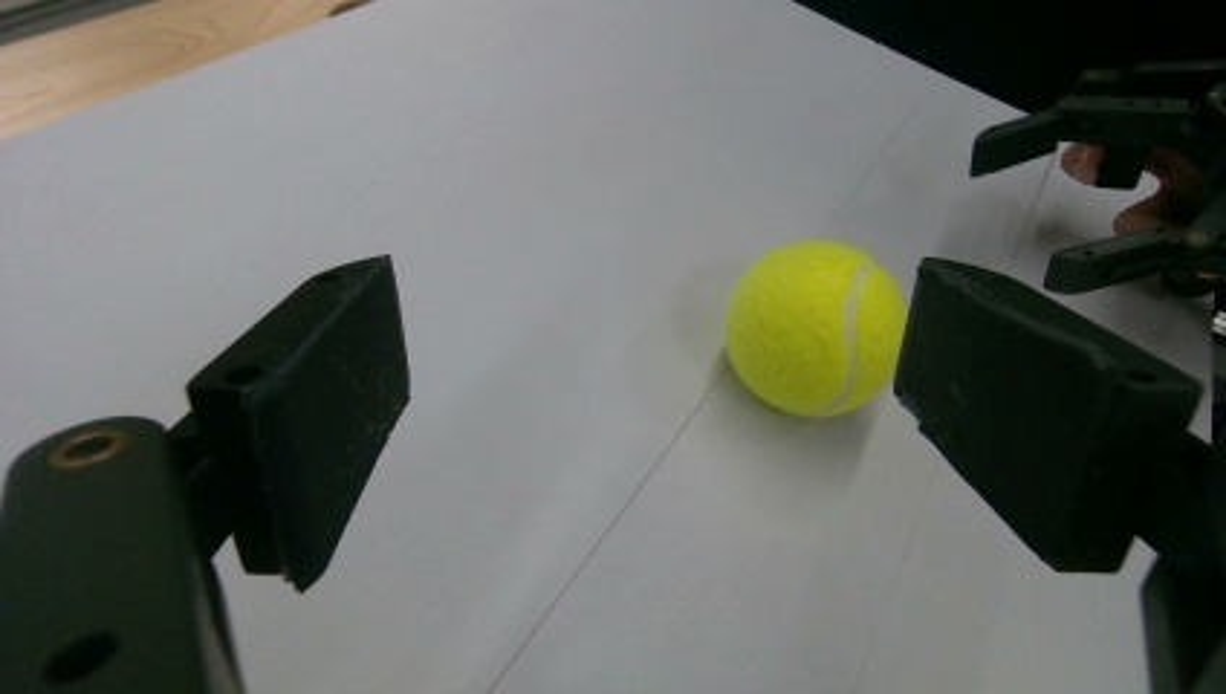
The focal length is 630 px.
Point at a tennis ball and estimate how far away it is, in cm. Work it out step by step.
Location: (813, 310)
Opposite edges: (815, 241), (815, 414)
Apparent size = 414 - 241 = 173 px
Physical size ~ 6.2 cm
Depth = focal length * physical size / apparent size = 630 * 6.2 / 173 = 22.6 cm
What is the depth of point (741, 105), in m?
0.39
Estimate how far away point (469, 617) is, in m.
0.19
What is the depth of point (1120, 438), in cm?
6.9
